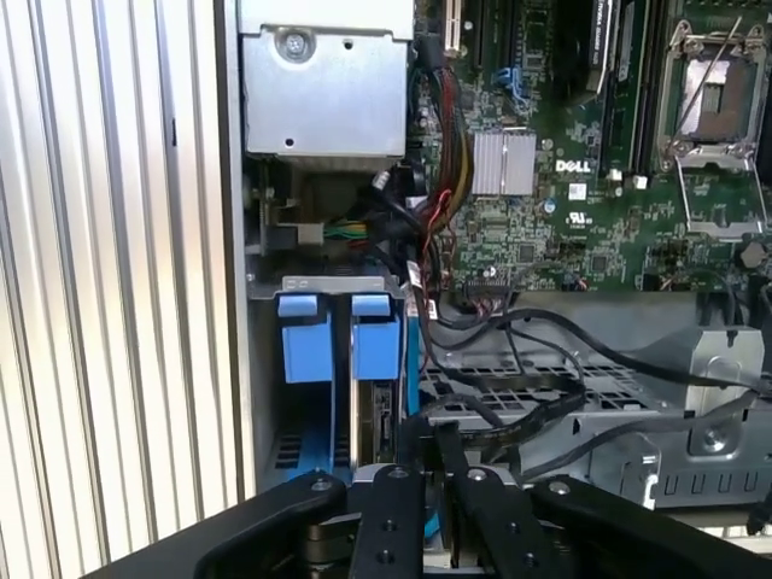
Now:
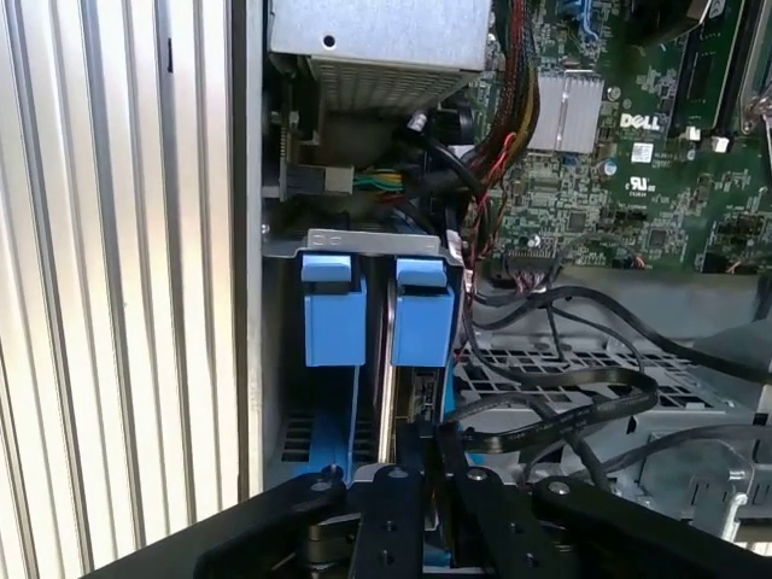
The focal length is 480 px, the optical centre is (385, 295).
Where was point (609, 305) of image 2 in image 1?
[564, 324]
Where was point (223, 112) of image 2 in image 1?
[219, 178]
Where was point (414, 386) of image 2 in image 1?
[374, 396]
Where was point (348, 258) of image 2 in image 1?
[314, 297]
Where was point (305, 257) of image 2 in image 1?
[281, 298]
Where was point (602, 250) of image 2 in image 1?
[551, 276]
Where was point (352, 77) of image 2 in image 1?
[313, 160]
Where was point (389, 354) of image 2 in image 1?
[352, 370]
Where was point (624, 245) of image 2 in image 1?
[570, 271]
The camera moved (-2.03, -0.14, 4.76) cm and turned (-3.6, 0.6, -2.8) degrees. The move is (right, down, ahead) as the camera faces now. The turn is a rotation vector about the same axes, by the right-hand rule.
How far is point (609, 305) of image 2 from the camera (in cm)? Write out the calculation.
In image 1: (564, 324)
Lens distortion: small
With the camera's turn undone = (564, 324) rotated by (3.6, -0.6, 2.8) degrees = (557, 302)
Disparity in x = 557 - 609 = -52 px
Pixels from centre = 557 - 385 = 172 px
Depth = (focal length * move right - pixels from centre * move ahead) / disparity = (480 * (-2.03) - 172 * 4.76) / (-52) = (-974.4 - 818.72) / (-52) = -1793.12 / (-52) = 34.5 cm
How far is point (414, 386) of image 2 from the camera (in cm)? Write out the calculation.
In image 1: (374, 396)
Lens distortion: small
With the camera's turn undone = (374, 396) rotated by (3.6, -0.6, 2.8) degrees = (365, 364)
Disparity in x = 365 - 414 = -49 px
Pixels from centre = 365 - 385 = -20 px
Depth = (focal length * move right - pixels from centre * move ahead) / disparity = (480 * (-2.03) - (-20) * 4.76) / (-49) = (-974.4 - (-95.2)) / (-49) = -879.2 / (-49) = 17.9 cm
